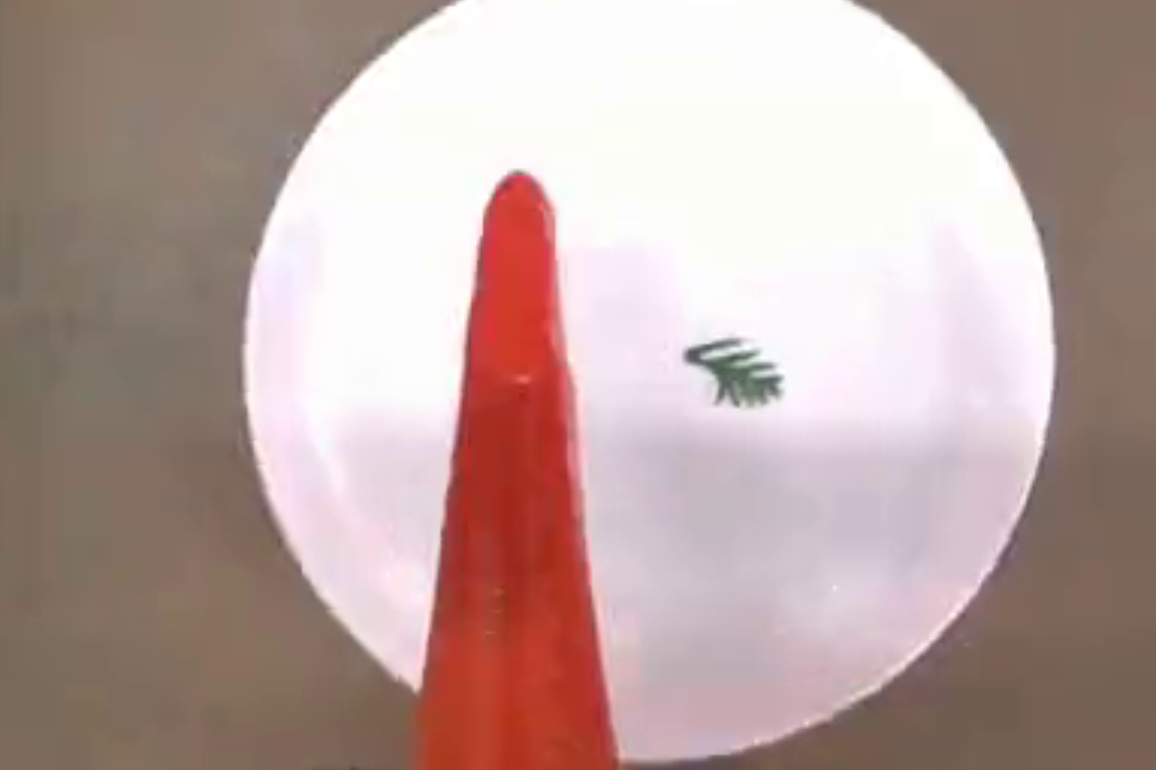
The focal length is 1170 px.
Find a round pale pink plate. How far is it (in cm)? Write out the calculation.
Location: (762, 167)
Opposite edges: (274, 219), (1034, 476)
Span in the image = sqrt((1034 - 274)**2 + (476 - 219)**2) = 802 px
Physical span ~ 18.2 cm
Distance from the camera = focal length * physical span / span in the image = 1170 * 18.2 / 802 = 26.6 cm
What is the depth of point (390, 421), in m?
0.271
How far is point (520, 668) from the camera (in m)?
0.132
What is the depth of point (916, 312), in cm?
27.5
